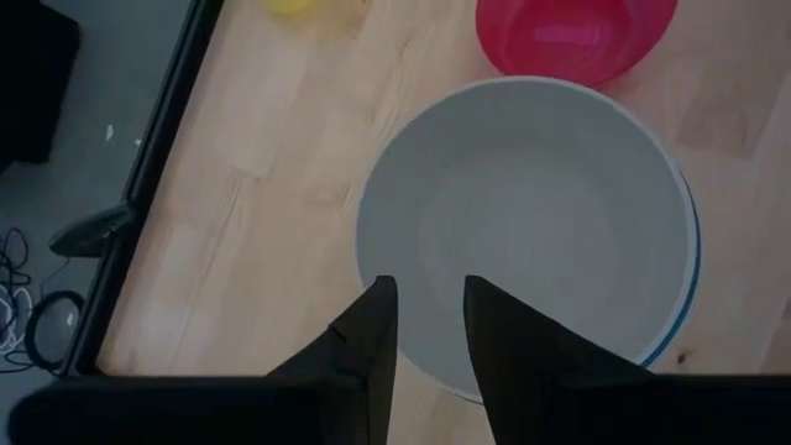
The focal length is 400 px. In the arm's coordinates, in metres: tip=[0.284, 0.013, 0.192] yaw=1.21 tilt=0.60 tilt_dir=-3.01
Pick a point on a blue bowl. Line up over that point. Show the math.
Blue bowl: at (690, 278)
Where the gripper would land: (496, 295)
Offset right in the picture: about 0.092 m
Offset up in the picture: about 0.007 m
Picture right, in the arm's axes = (cos(yaw), sin(yaw)) = (cos(1.21), sin(1.21)) = (0.353, 0.936)
Picture up, in the arm's axes = (-sin(yaw), cos(yaw)) = (-0.936, 0.353)
Move = offset right * picture right + offset up * picture up = 0.092 * (0.353, 0.936) + 0.007 * (-0.936, 0.353) = (0.026, 0.089) m
Goal = tip + move = (0.284, 0.013) + (0.026, 0.089) = (0.310, 0.102) m
Length of the move = sqrt(0.026^2 + 0.089^2) = 0.093 m
Lined up before moving (within 0.02 m)? 0.093 >= 0.02, so no
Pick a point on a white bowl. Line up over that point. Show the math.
White bowl: at (532, 211)
Where the gripper would land: (496, 295)
Offset right in the picture: about 0.028 m
Offset up in the picture: about 0.051 m
Picture right, in the arm's axes = (cos(yaw), sin(yaw)) = (cos(1.21), sin(1.21)) = (0.353, 0.936)
Picture up, in the arm's axes = (-sin(yaw), cos(yaw)) = (-0.936, 0.353)
Move = offset right * picture right + offset up * picture up = 0.028 * (0.353, 0.936) + 0.051 * (-0.936, 0.353) = (-0.038, 0.044) m
Goal = tip + move = (0.284, 0.013) + (-0.038, 0.044) = (0.246, 0.057) m
Length of the move = sqrt((-0.038)^2 + 0.044^2) = 0.058 m
Lined up before moving (within 0.02 m)? 0.058 >= 0.02, so no
